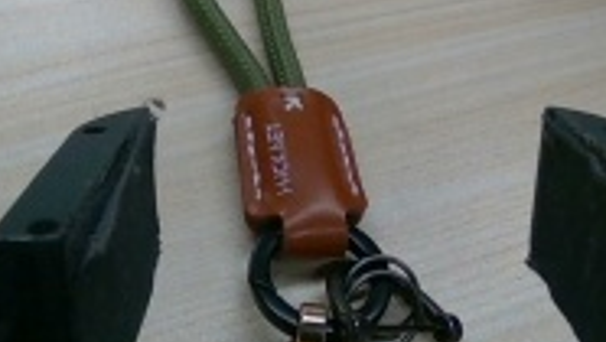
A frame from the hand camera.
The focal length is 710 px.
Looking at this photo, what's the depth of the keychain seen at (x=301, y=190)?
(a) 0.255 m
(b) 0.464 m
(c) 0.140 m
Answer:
(c) 0.140 m
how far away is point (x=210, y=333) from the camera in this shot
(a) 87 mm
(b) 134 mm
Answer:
(b) 134 mm
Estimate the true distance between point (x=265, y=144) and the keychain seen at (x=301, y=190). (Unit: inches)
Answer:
0.6 in
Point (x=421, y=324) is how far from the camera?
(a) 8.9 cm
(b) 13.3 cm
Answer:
(b) 13.3 cm
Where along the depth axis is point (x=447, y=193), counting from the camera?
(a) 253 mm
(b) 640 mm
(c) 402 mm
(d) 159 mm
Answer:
(d) 159 mm
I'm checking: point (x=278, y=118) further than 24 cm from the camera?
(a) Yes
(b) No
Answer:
(b) No
